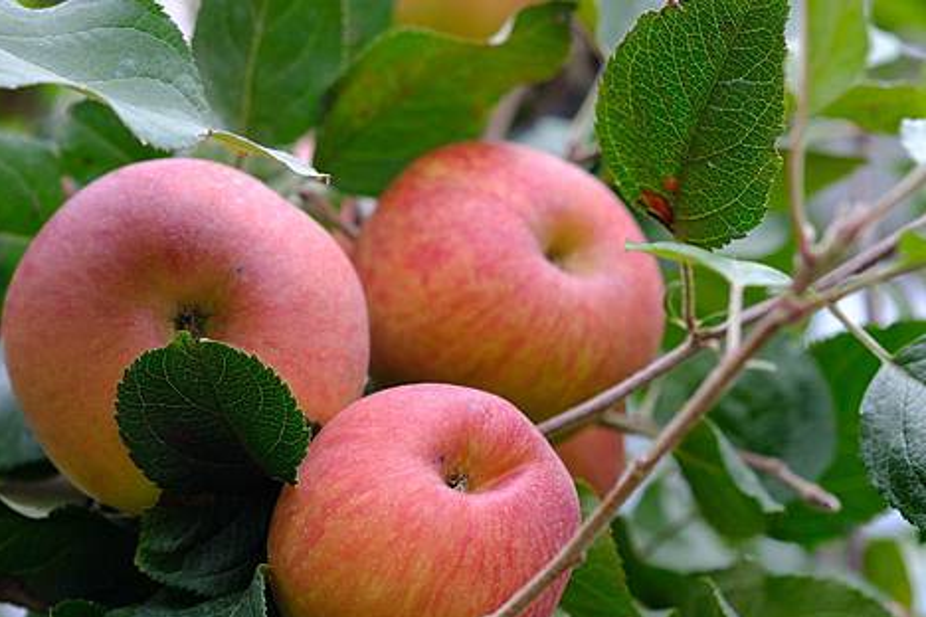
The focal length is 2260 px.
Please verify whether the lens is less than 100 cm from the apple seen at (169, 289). yes
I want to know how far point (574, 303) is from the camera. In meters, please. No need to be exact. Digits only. 0.60
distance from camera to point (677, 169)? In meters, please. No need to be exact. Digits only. 0.54
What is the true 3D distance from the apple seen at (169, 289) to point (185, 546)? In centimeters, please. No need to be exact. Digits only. 6
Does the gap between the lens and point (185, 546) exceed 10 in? yes
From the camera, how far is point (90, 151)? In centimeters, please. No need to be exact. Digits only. 67
